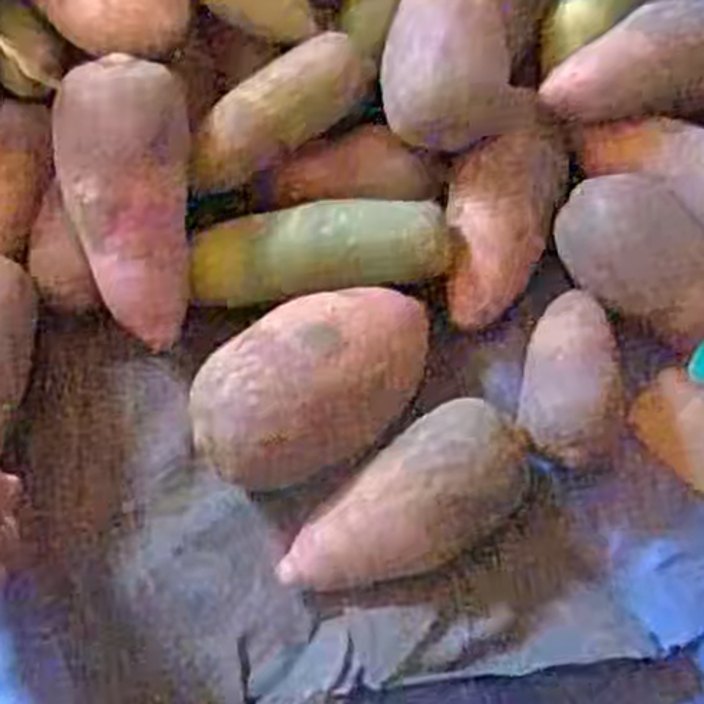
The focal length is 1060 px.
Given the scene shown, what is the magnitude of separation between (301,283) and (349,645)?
0.214m

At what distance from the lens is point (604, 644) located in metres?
0.608

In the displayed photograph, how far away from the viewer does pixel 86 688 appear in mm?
620

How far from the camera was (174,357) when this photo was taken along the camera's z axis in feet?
2.208

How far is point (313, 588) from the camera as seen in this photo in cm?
62.2

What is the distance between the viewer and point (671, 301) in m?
0.642

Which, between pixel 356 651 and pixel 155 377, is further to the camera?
pixel 155 377

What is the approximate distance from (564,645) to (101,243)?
0.352 meters

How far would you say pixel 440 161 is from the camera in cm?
66.7

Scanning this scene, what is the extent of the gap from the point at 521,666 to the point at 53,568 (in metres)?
0.278

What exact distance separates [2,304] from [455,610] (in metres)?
0.331

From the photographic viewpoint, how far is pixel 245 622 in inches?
24.67

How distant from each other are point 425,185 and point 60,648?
1.168 feet

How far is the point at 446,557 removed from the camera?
2.026 feet

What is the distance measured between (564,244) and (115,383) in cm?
29.3

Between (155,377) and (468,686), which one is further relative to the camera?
(155,377)

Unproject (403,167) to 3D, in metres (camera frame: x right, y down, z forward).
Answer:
(0.033, -0.119, 0.674)

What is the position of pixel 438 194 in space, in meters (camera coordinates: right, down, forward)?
(0.055, -0.101, 0.671)

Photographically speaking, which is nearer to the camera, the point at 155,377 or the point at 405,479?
the point at 405,479

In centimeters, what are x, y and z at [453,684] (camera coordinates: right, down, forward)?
(5.5, 18.1, 60.2)

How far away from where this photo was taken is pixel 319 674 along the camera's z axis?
600 mm
